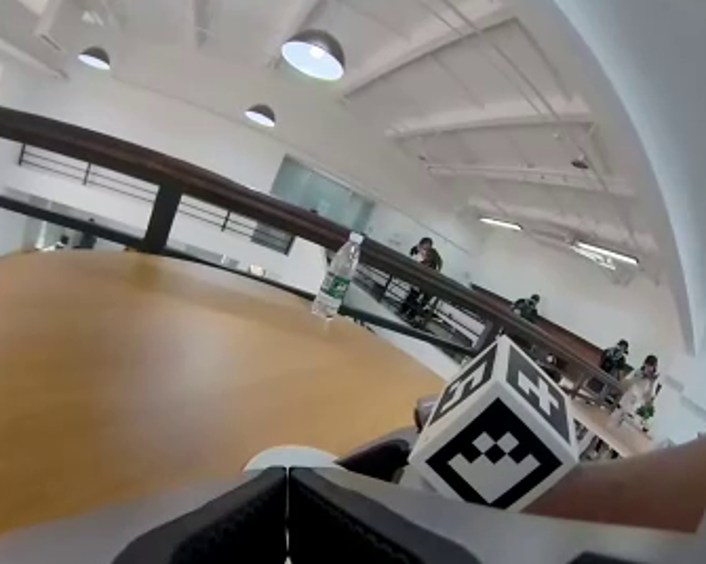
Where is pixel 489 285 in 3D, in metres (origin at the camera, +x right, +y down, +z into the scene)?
(3.418, 0.050, 7.934)

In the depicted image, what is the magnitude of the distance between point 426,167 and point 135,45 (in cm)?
718.1

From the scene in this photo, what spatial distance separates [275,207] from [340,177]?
670.5 centimetres

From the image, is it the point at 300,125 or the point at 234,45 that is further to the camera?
the point at 300,125

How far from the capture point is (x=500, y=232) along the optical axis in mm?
8081

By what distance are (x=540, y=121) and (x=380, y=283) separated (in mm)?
4447

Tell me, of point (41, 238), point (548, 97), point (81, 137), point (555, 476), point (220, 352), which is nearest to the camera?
point (555, 476)

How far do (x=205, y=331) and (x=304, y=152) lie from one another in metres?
7.122

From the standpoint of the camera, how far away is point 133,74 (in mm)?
5259

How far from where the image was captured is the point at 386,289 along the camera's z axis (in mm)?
7186

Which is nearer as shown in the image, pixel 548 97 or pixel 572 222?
pixel 548 97

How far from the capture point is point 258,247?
680.1 centimetres

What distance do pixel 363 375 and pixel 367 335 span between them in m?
0.274

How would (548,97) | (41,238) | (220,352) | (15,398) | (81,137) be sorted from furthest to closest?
(41,238) > (548,97) > (81,137) > (220,352) > (15,398)

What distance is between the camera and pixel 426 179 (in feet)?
25.574

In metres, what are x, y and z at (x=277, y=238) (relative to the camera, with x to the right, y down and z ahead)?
(-1.650, -0.976, 6.876)

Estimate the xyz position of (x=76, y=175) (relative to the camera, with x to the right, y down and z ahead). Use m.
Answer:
(-5.961, -2.564, 5.279)

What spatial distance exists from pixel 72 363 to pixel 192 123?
7.706 meters

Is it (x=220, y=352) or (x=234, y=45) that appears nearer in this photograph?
(x=220, y=352)

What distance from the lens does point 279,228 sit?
873 millimetres

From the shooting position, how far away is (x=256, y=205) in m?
0.815

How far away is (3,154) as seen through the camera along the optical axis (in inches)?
154.83

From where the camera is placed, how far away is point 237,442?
27.1 cm
